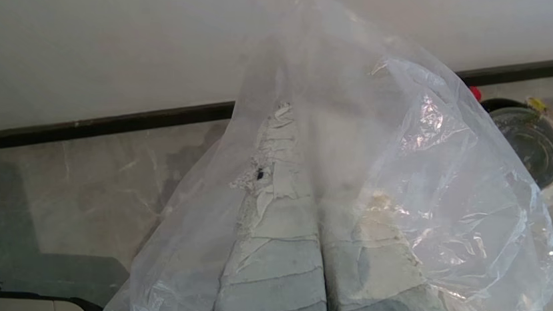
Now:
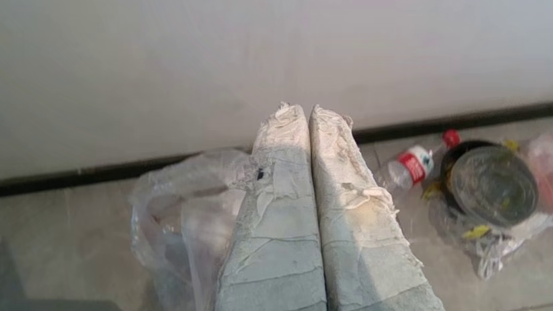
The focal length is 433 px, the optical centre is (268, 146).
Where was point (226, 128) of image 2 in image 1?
[231, 81]
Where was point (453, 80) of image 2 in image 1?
[481, 32]
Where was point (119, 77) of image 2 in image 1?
[112, 27]
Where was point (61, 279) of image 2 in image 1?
[62, 235]
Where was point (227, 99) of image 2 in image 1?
[231, 51]
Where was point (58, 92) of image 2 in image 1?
[46, 43]
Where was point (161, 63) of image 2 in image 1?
[157, 12]
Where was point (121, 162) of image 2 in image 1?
[119, 114]
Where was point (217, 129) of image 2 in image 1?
[221, 81]
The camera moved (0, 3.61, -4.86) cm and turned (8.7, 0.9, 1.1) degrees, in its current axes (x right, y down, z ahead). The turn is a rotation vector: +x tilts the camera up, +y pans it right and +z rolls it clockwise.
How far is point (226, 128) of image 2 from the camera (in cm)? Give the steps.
Same point in image 1: (231, 81)
Lens distortion: small
Corrected for the turn = (231, 81) rotated by (-8.7, -0.9, -1.1) degrees = (224, 148)
Shift in y = 148 - 128 = 20 px
Pixels from centre = 148 - 146 = 2 px
Depth = (focal length × move down - pixels from centre × move ahead) / shift = (433 × 3.61 - 2 × (-4.86)) / 20 = (1563.13 - (-9.72)) / 20 = 1572.85 / 20 = 78.6 cm
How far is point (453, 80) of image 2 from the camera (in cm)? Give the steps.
Same point in image 1: (481, 32)
Lens distortion: small
Corrected for the turn = (481, 32) rotated by (-8.7, -0.9, -1.1) degrees = (465, 97)
Shift in y = 97 - 80 = 17 px
Pixels from centre = 97 - 146 = -49 px
Depth = (focal length × move down - pixels from centre × move ahead) / shift = (433 × 3.61 - (-49) × (-4.86)) / 17 = (1563.13 - 238.14) / 17 = 1324.99 / 17 = 77.9 cm
